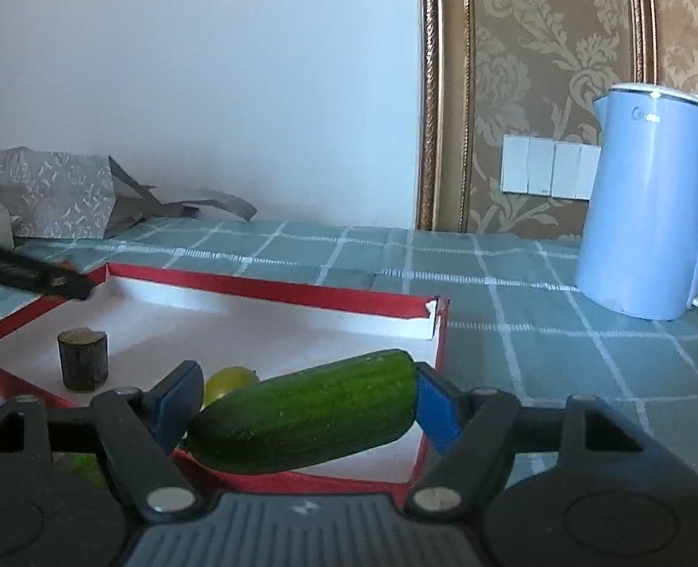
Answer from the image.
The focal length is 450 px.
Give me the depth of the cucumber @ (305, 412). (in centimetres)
The camera is separated from the cucumber @ (305, 412) by 12 centimetres.
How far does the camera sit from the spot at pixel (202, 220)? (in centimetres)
The range from the camera to the spot at pixel (202, 220) is 66 centimetres.
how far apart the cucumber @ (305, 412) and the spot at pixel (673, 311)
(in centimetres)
The segment joining the cucumber @ (305, 412) and the spot at pixel (673, 311) has a length of 45 centimetres.
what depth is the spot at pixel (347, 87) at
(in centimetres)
Measured from the camera, the spot at pixel (347, 87) is 74 centimetres away.
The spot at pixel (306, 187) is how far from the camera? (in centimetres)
The spot at pixel (306, 187) lies at roughly 81 centimetres from the camera.
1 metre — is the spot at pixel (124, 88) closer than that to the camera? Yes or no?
Yes.
